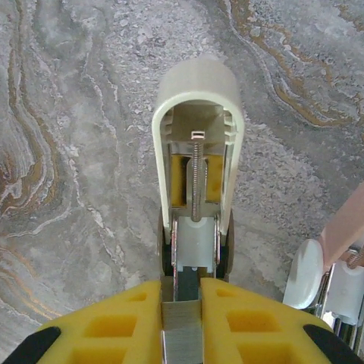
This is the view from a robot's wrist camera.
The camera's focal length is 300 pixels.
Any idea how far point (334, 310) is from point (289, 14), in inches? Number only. 5.3
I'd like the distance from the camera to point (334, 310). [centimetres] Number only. 10.3
